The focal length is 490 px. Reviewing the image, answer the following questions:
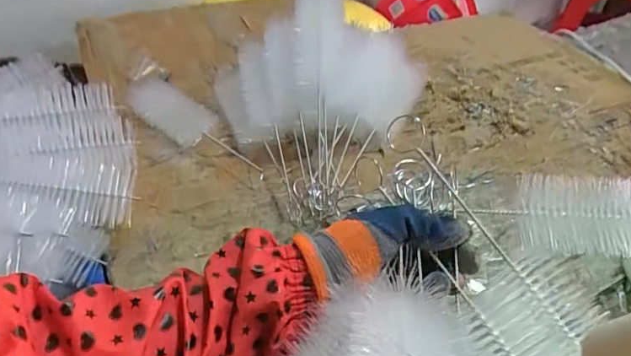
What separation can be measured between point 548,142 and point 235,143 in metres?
0.418

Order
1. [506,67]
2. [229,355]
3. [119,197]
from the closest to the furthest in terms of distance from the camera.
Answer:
[229,355] < [119,197] < [506,67]

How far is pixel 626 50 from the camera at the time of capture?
0.879 meters

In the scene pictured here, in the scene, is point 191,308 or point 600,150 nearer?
point 191,308

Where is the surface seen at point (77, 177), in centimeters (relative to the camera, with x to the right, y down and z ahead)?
(-25.3, 0.0, 52.0)

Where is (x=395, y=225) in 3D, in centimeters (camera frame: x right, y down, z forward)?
(5.6, 3.3, 34.4)

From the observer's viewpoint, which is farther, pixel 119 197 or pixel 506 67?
pixel 506 67

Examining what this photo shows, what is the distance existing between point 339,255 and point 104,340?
15.3cm

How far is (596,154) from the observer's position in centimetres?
62.6

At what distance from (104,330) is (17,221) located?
0.623ft

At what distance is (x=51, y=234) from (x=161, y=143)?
0.240 m

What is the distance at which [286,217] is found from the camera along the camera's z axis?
56.3 cm

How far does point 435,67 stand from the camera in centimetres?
79.9

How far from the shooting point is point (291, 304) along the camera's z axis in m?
0.319

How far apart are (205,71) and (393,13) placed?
0.802 meters

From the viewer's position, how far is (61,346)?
0.920ft

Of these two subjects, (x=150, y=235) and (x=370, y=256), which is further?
(x=150, y=235)

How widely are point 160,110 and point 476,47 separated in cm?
52.6

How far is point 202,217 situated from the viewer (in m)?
0.568

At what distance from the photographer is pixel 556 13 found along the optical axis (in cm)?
219.6

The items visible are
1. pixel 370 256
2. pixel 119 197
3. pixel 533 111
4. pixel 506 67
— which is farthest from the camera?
pixel 506 67

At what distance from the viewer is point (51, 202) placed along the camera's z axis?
489mm

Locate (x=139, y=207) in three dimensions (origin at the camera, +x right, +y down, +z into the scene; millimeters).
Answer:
(-205, 35, 570)
